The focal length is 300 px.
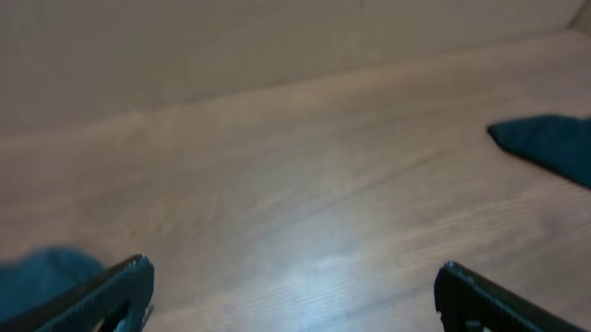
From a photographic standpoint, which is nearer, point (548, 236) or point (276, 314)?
point (276, 314)

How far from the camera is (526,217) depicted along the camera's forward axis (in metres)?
0.473

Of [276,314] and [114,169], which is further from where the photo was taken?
[114,169]

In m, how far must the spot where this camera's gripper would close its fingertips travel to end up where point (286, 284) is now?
0.327

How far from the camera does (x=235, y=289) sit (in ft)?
1.287

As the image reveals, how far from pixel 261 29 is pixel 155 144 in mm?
275

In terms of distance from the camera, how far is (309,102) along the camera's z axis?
0.601 meters

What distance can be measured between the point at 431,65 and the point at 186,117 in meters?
0.554

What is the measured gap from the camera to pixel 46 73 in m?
0.465

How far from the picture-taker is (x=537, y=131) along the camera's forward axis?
552 millimetres

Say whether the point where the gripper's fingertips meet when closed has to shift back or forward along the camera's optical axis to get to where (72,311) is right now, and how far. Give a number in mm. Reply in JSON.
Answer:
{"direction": "back", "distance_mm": 33}

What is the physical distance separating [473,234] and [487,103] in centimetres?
32.0

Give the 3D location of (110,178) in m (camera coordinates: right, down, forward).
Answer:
(-0.301, 0.019, 0.481)

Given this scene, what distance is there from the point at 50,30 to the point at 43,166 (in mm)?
214

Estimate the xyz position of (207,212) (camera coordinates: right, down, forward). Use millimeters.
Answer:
(-135, 69, 454)

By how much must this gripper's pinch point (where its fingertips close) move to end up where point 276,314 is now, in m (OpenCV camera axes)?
(-0.024, 0.153, 0.282)

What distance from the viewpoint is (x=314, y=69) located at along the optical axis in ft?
2.082

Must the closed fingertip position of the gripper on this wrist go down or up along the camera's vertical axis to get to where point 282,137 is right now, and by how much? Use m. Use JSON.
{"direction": "up", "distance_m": 0.087}

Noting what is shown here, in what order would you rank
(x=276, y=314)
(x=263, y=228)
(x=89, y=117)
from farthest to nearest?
1. (x=89, y=117)
2. (x=263, y=228)
3. (x=276, y=314)

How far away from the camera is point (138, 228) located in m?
0.434

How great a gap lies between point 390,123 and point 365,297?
12.98 inches

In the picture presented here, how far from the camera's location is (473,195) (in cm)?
49.2

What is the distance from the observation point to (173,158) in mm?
509

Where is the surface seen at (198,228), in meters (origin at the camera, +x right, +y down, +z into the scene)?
(-0.144, 0.090, 0.438)

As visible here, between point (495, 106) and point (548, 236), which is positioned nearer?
point (548, 236)

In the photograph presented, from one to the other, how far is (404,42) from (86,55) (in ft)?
2.005

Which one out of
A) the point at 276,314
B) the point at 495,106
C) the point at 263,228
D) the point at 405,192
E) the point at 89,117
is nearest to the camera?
the point at 276,314
